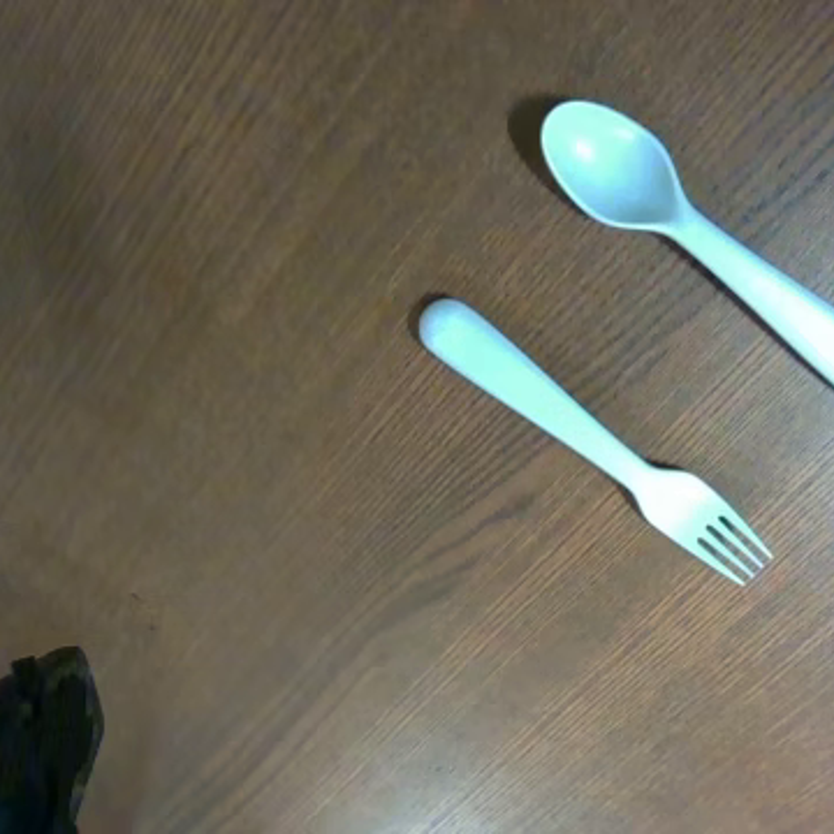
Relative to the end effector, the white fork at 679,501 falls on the right.
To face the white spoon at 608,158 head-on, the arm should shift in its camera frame up.
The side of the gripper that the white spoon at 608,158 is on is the right.
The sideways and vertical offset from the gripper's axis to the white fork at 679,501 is 8.5 cm to the right and 8.1 cm down.
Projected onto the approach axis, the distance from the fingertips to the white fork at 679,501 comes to 18.0 cm.
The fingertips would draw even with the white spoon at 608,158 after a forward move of 19.9 cm.
